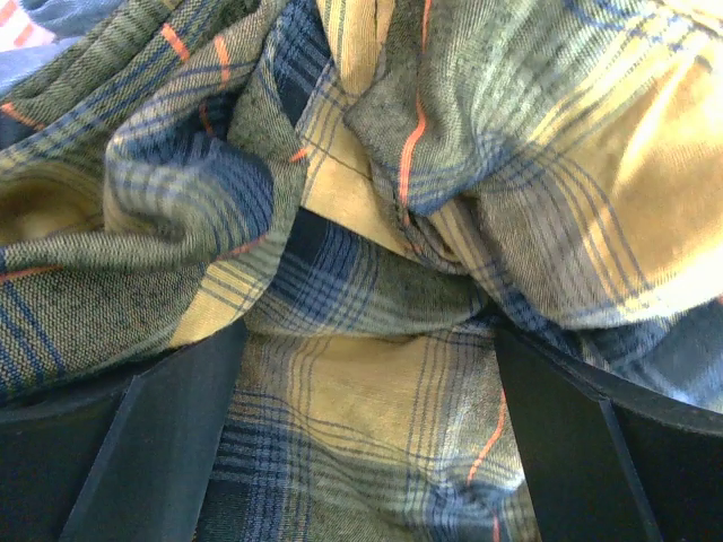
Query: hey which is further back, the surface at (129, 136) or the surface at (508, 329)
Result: the surface at (508, 329)
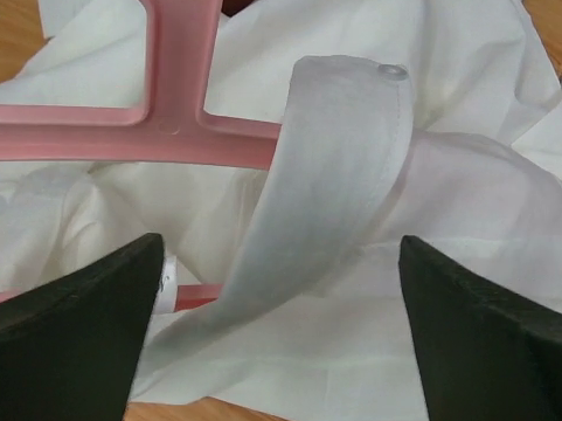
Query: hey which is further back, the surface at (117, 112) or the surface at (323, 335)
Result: the surface at (323, 335)
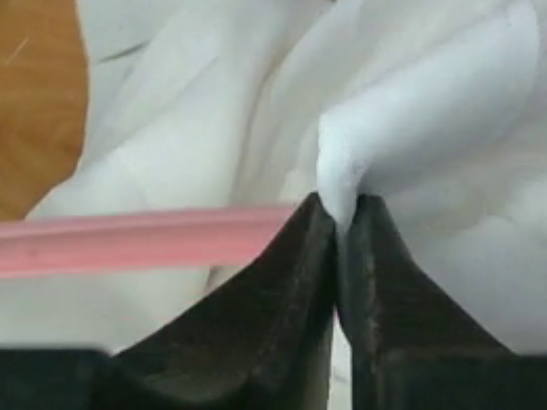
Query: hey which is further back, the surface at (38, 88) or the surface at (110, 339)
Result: the surface at (38, 88)
